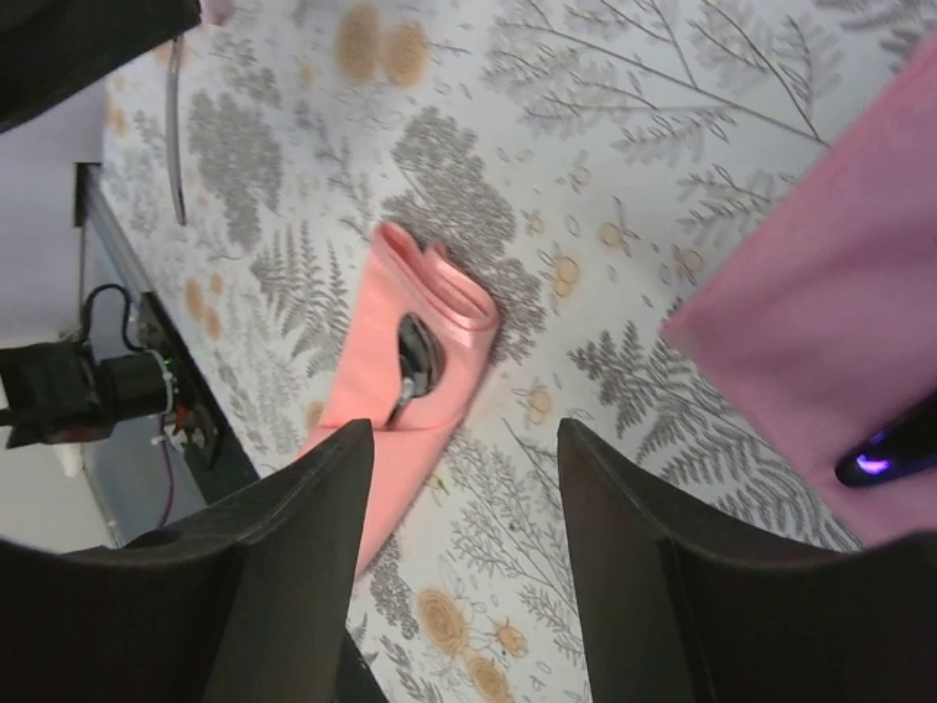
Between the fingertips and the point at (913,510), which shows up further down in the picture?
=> the point at (913,510)
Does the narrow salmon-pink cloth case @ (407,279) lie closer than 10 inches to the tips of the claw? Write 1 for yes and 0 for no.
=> 1
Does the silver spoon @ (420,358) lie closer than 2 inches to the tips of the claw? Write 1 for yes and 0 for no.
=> 0
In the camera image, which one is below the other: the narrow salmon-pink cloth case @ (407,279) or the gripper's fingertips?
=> the gripper's fingertips
